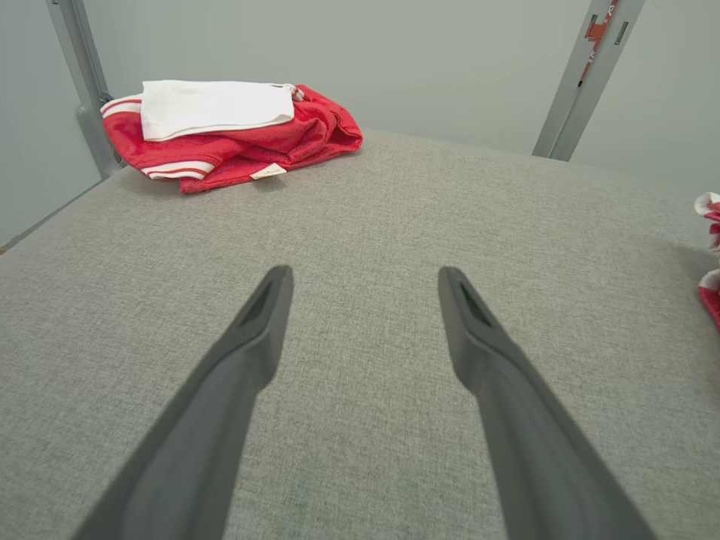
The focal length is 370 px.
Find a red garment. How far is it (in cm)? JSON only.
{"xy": [209, 160], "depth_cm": 31.0}
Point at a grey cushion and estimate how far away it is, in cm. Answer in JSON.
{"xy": [26, 385], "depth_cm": 18.3}
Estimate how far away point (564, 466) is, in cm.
5.5
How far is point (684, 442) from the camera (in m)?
0.178
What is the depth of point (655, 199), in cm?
37.0
